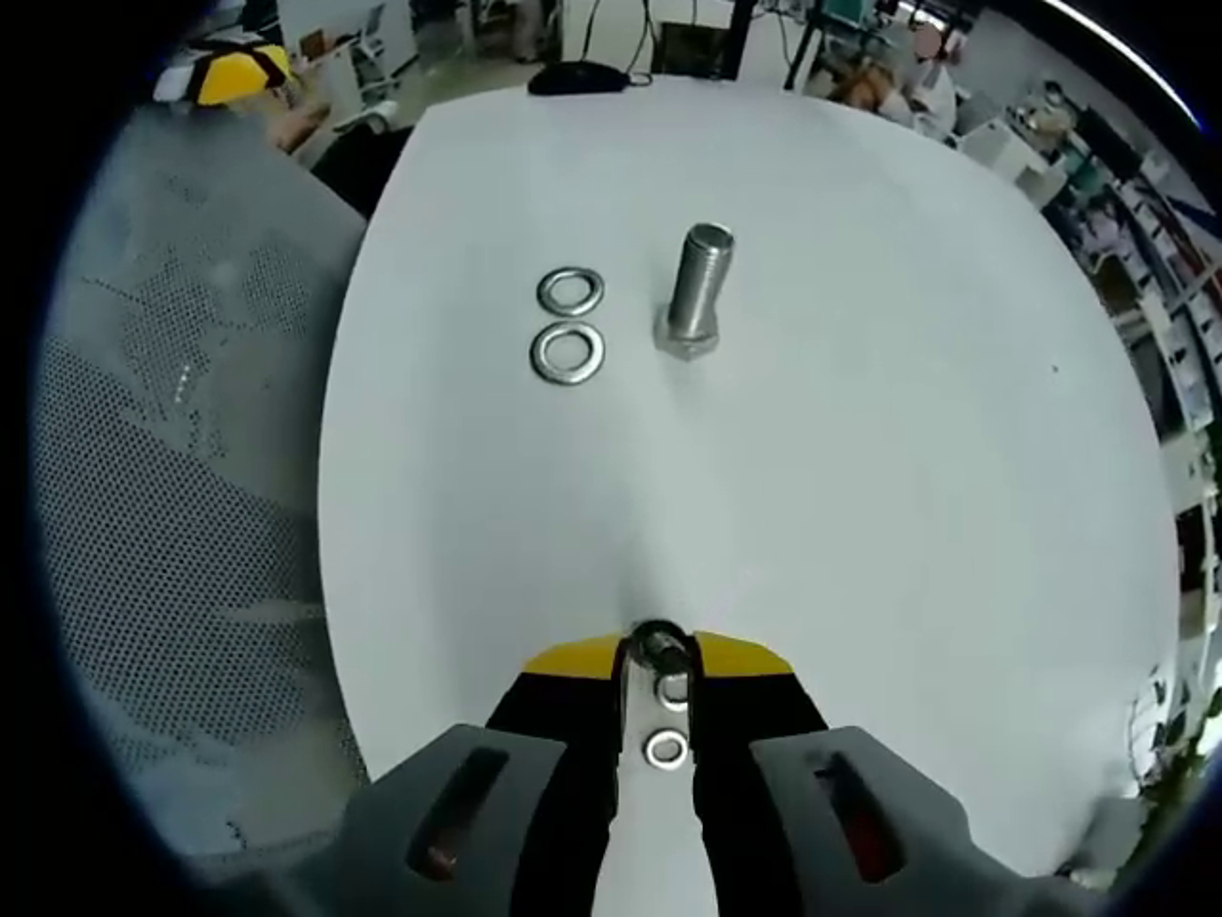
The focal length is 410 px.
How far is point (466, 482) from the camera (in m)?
0.163
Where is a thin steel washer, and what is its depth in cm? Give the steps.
Location: (562, 329)
Opposite edges: (531, 353), (604, 353)
Apparent size = 604 - 531 = 73 px
True size ≈ 3.5 cm
Depth = focal length · true size / apparent size = 410 · 3.5 / 73 = 19.7 cm
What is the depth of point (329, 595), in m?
0.139
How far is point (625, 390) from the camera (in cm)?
18.3
